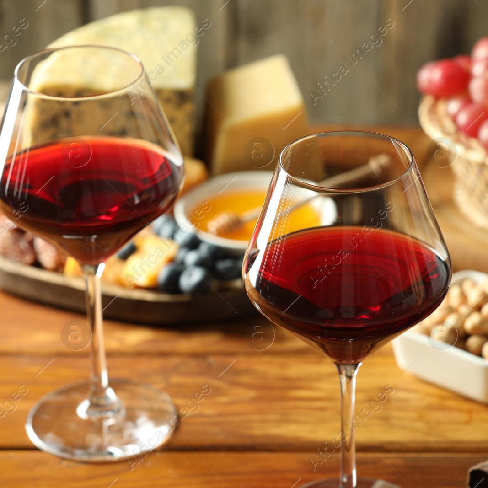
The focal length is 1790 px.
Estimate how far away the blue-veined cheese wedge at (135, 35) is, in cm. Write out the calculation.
Endpoints: (50, 43), (191, 154)
True size: about 14.3 cm
Size in the image = sqrt((191 - 50)^2 + (154 - 43)^2) = 179 px
Distance = focal length * true size / size in the image = 1790 * 14.3 / 179 = 143.0 cm
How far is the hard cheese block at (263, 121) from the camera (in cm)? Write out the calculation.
Endpoints: (269, 56), (268, 169)
True size: about 8.6 cm
Size in the image = sqrt((269 - 268)^2 + (169 - 56)^2) = 113 px
Distance = focal length * true size / size in the image = 1790 * 8.6 / 113 = 136.2 cm
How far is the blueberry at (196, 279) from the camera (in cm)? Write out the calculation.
Endpoints: (178, 279), (210, 279)
True size: about 2.0 cm
Size in the image = 210 - 178 = 32 px
Distance = focal length * true size / size in the image = 1790 * 2.0 / 32 = 111.9 cm
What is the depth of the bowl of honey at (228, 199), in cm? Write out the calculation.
Endpoints: (175, 202), (263, 202)
True size: about 6.4 cm
Size in the image = 263 - 175 = 88 px
Distance = focal length * true size / size in the image = 1790 * 6.4 / 88 = 130.2 cm
